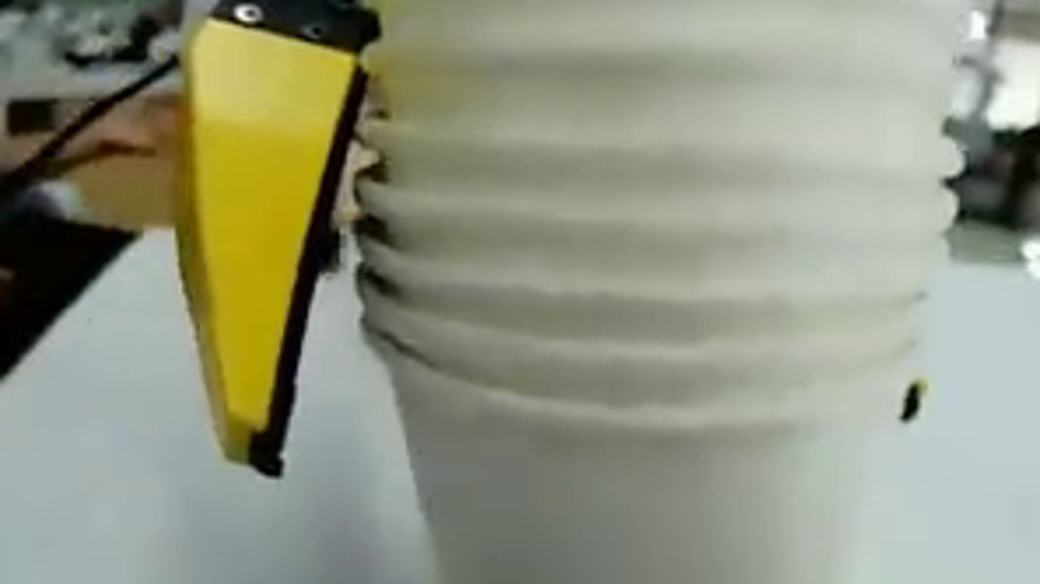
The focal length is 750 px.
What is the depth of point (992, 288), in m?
0.658
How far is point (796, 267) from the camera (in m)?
0.066
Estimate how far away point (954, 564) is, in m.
0.259
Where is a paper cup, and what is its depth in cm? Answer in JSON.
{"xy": [597, 372], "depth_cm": 6.7}
